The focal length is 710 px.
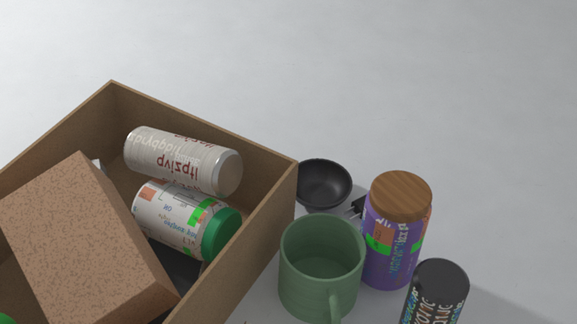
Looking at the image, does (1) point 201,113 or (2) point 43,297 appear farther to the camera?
(1) point 201,113

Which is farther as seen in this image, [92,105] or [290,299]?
[92,105]

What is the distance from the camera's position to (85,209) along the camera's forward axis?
68.5 centimetres

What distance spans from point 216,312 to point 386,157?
342mm

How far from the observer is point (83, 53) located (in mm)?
1078

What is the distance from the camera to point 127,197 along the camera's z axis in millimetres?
877

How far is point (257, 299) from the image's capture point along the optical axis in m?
0.78

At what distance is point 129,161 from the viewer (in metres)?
0.79

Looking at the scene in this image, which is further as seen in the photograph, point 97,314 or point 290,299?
point 290,299

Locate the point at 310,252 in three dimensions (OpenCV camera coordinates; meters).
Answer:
(0.025, 0.104, 0.815)

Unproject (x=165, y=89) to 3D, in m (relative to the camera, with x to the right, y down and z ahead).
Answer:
(-0.179, -0.106, 1.028)

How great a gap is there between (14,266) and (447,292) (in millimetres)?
481

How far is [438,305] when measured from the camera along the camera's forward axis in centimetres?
63.8

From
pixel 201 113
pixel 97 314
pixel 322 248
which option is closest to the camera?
pixel 97 314

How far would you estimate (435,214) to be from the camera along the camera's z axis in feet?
2.90

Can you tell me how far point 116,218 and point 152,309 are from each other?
0.10 m

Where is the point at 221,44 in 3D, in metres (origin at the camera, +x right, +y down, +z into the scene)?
(-0.105, -0.184, 1.108)

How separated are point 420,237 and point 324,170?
0.666 ft

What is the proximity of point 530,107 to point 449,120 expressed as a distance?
0.425 ft

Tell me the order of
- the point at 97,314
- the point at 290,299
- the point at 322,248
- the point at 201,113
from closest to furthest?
1. the point at 97,314
2. the point at 290,299
3. the point at 322,248
4. the point at 201,113

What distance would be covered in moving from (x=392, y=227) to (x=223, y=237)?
184mm

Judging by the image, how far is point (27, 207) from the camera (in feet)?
2.28

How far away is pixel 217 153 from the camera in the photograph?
29.05 inches
